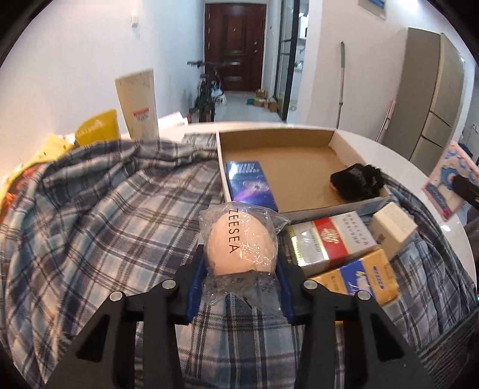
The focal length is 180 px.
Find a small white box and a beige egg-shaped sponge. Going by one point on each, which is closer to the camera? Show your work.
Small white box: pixel (391, 227), depth ≈ 15.2 cm
Beige egg-shaped sponge: pixel (240, 245), depth ≈ 9.7 cm
Comparison: 9.7 < 15.2
Closer: beige egg-shaped sponge
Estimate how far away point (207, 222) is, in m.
0.11
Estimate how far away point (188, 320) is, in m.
0.06
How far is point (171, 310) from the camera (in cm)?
6.3
